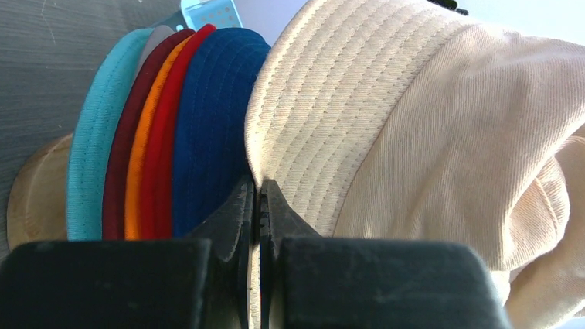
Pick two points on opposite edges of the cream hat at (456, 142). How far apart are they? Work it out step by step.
Actual size ≈ 13.4 cm
Edges: (261, 71), (564, 182)
Size in pixels = √((564 - 261)² + (182 - 71)²) = 323 px
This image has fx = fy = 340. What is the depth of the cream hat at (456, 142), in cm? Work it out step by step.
Distance = focal length × actual size / size in pixels = 340 × 13.4 / 323 = 14.1 cm
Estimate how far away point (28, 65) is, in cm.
27.9
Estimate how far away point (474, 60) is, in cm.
14.3
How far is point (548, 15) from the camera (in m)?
0.669
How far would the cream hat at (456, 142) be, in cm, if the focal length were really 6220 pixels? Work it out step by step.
Distance = focal length × actual size / size in pixels = 6220 × 13.4 / 323 = 258.0 cm
